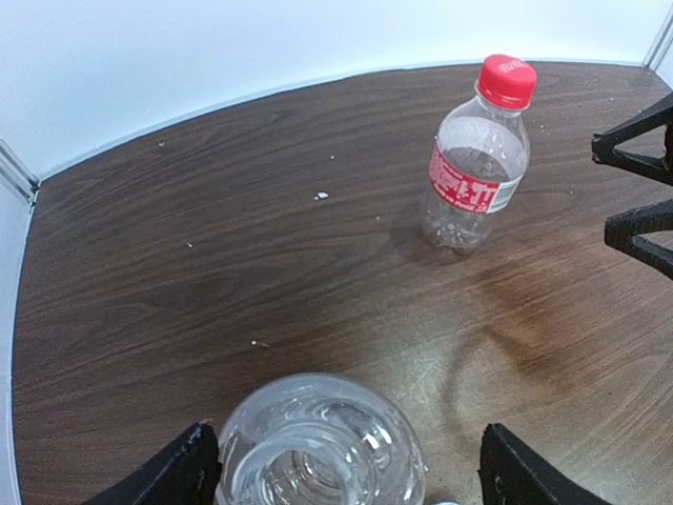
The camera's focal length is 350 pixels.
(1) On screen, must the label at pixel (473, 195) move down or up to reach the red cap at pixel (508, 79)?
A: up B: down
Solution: A: up
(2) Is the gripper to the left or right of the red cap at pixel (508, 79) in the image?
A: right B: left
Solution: B: left
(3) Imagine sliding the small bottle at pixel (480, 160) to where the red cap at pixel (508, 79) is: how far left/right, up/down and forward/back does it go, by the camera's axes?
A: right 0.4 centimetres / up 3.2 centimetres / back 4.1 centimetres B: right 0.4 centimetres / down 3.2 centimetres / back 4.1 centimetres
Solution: A: right 0.4 centimetres / up 3.2 centimetres / back 4.1 centimetres
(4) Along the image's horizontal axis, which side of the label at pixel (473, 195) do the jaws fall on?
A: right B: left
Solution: B: left
